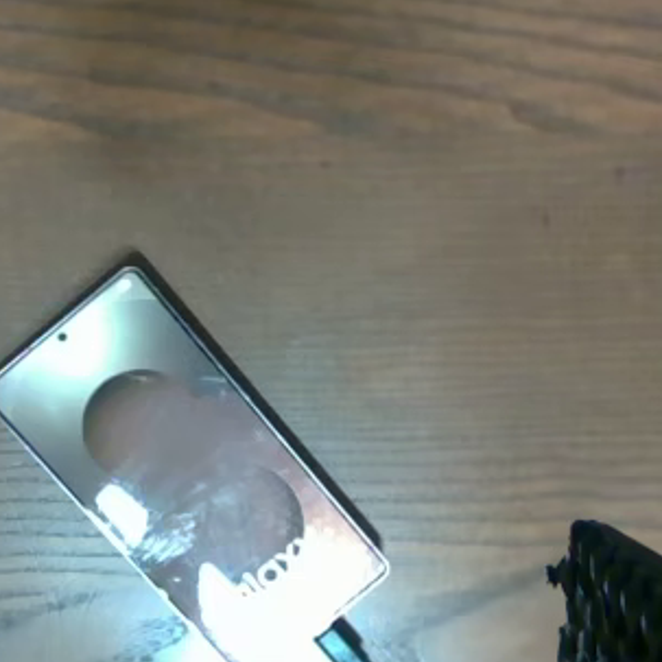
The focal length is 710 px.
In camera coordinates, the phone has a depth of 27.2 centimetres.
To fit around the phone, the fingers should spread 7.9 centimetres.
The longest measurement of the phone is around 16.3 centimetres.
